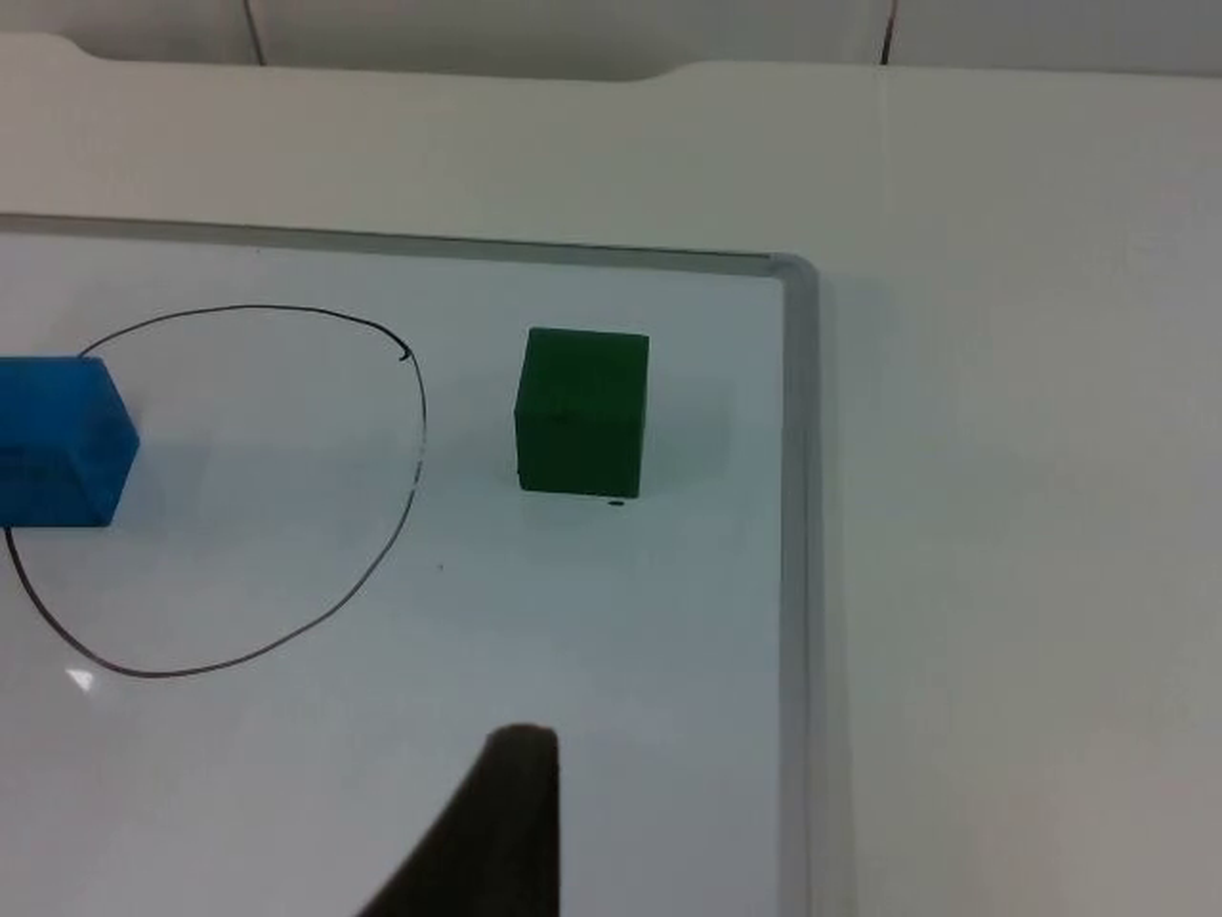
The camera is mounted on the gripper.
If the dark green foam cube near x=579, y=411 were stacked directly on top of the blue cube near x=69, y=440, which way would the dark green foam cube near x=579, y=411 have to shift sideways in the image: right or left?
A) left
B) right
A
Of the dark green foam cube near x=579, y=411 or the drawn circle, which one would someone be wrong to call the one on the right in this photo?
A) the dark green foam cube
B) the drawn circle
B
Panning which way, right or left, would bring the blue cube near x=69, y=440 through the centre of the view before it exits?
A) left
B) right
A
